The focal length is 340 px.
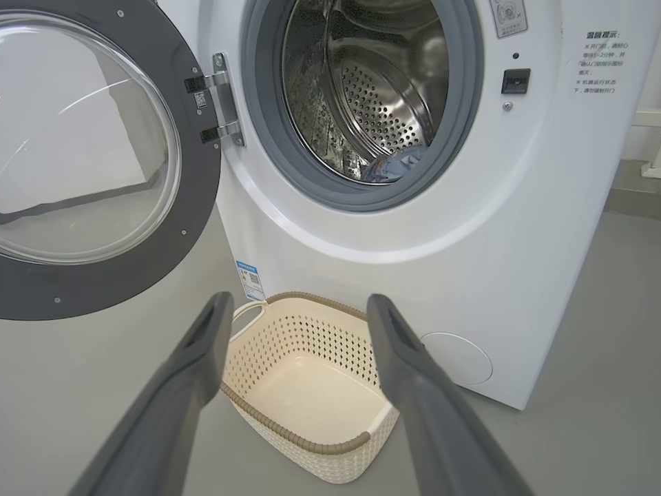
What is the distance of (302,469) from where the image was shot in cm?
46.9

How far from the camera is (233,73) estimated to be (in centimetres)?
48.0

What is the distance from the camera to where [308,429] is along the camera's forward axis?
1.708 feet

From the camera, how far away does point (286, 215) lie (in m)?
0.58

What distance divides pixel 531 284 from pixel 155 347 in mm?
692

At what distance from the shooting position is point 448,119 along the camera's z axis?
37.0cm

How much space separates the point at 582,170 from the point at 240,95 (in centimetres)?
43.0

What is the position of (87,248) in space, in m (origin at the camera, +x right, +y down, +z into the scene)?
(-0.323, 0.001, 0.414)

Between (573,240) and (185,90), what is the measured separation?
497mm

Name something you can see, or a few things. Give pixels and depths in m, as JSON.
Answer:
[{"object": "basket", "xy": [303, 386], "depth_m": 0.592}]

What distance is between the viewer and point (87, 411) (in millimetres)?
567

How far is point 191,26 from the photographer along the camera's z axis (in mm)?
452

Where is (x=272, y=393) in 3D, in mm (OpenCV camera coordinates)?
(-102, 253, 583)

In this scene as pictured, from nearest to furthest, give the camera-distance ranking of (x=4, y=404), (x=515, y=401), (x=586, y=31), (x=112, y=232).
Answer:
(x=586, y=31) < (x=112, y=232) < (x=515, y=401) < (x=4, y=404)

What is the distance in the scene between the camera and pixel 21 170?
339mm

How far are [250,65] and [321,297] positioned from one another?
374 mm

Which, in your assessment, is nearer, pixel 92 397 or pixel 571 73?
pixel 571 73

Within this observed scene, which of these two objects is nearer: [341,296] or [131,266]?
[131,266]
